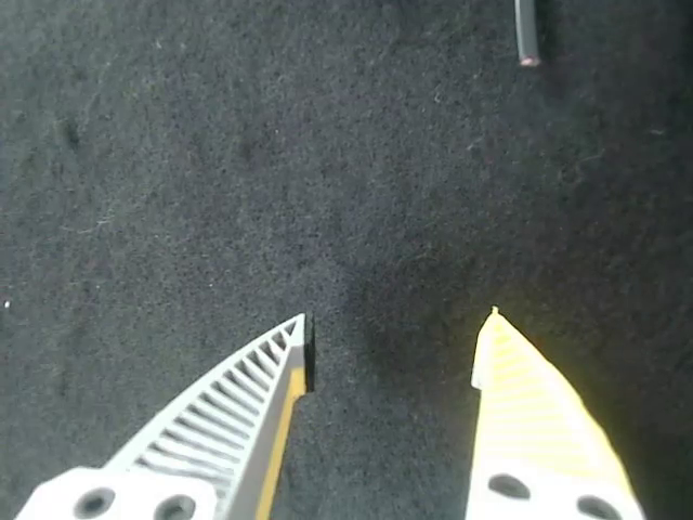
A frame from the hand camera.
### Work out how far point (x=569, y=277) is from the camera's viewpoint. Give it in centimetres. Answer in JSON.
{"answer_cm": 11.9}

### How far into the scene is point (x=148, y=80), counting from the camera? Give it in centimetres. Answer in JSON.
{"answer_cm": 15.2}

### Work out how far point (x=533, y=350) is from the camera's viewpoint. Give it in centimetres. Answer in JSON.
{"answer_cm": 10.4}

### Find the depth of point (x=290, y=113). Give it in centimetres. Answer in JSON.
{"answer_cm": 13.9}

